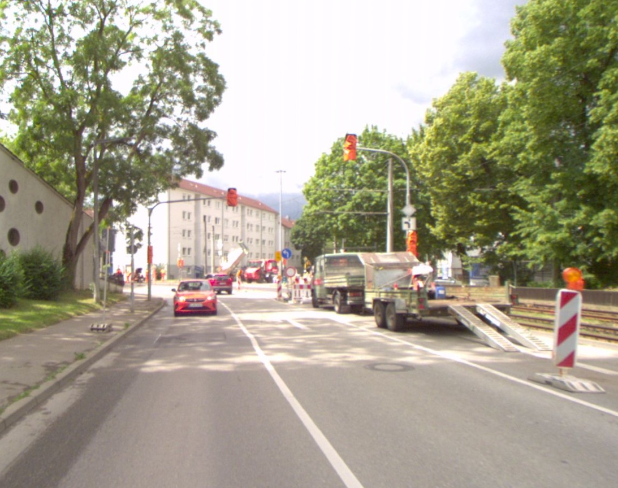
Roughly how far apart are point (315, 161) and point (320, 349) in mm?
41807

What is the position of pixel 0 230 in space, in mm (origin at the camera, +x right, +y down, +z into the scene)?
(-14355, -691, 21553)

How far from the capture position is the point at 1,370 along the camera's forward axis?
7.50 metres

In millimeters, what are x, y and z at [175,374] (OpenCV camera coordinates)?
(-2329, 2229, 8376)

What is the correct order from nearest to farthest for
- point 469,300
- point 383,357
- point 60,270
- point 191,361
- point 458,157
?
point 191,361, point 383,357, point 469,300, point 60,270, point 458,157

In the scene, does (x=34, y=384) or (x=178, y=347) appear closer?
(x=34, y=384)

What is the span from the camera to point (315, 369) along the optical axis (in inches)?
354

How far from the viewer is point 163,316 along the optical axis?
66.1 feet

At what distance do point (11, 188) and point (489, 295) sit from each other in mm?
20752

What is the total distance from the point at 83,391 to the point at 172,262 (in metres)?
67.5

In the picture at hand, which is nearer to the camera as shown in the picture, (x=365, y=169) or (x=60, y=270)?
(x=60, y=270)

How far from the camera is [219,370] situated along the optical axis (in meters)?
8.82

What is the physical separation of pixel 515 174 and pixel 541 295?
30.7 ft

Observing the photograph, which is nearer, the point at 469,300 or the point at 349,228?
the point at 469,300

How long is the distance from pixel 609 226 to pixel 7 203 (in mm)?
27338

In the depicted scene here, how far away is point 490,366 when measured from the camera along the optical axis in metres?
9.49

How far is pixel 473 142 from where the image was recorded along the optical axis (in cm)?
3398

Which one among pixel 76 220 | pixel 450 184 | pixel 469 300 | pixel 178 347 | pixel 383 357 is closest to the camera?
pixel 383 357

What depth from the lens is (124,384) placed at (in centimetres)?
752

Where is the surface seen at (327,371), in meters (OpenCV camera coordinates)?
(0.21, 2.15, 8.71)

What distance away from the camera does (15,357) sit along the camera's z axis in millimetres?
8712

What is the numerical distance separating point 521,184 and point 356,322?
18333mm

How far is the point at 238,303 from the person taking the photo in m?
27.2
